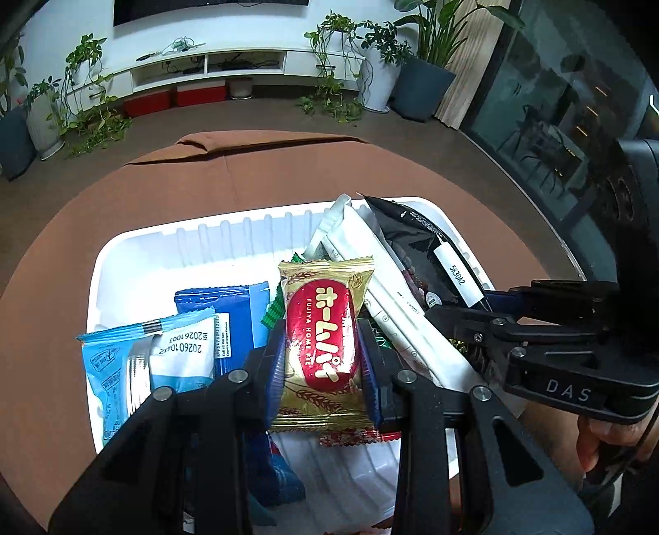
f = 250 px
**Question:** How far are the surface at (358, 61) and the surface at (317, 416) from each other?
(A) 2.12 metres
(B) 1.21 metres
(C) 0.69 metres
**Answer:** (A)

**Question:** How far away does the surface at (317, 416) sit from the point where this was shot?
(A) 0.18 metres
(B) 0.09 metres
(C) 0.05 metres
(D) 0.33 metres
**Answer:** (B)

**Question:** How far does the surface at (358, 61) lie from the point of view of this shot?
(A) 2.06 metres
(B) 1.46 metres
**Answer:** (B)

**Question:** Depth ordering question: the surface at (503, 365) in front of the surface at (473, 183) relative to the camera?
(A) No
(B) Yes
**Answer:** (B)

